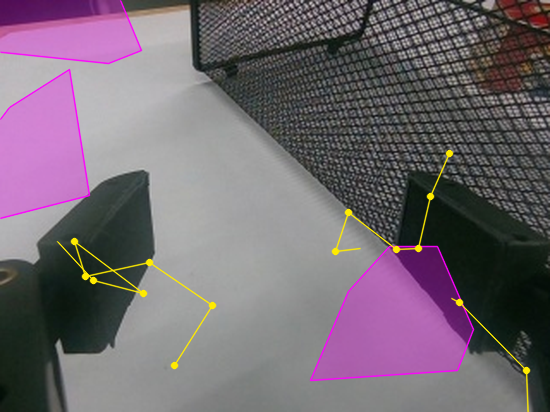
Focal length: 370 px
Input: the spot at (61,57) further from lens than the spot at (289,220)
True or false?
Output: true
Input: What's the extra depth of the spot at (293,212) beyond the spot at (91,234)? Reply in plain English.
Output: Roughly 0.125 meters.
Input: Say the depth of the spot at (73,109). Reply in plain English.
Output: Estimated at 0.249 meters.
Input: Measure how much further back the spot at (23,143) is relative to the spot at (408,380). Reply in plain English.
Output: 0.078 meters behind.
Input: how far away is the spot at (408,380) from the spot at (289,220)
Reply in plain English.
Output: Around 0.088 meters.
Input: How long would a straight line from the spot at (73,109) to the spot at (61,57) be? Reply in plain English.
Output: About 0.091 meters, straight-line.
